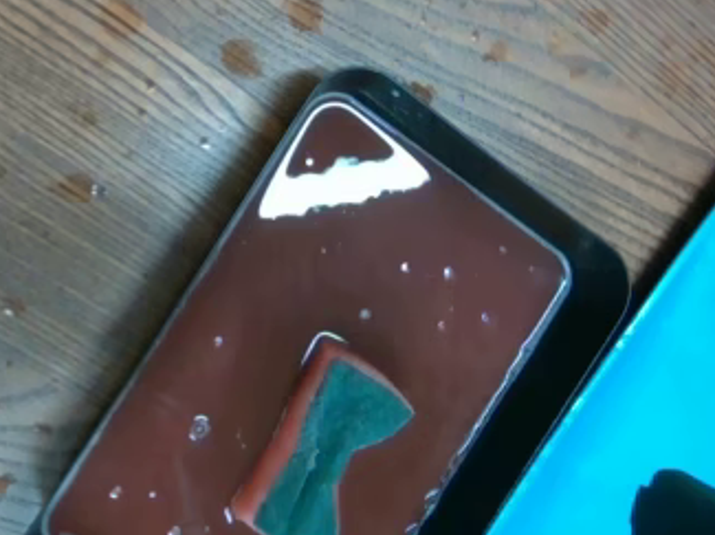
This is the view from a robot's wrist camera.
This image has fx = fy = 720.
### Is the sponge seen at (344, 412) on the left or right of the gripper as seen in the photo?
Right

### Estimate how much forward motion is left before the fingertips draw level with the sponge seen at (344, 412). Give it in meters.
0.206 meters

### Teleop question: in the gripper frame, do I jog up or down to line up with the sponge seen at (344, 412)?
Down

